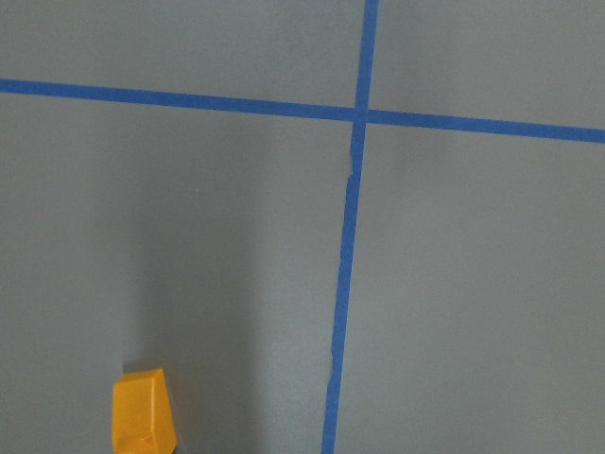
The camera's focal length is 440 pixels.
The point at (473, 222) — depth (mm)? Around 330 mm
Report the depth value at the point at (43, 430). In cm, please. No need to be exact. Around 34 cm
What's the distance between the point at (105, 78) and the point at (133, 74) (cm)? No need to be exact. Around 2 cm
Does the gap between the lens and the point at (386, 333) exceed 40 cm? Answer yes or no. No
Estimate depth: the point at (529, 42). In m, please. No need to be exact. Around 0.32 m
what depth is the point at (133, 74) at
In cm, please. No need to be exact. Around 32 cm
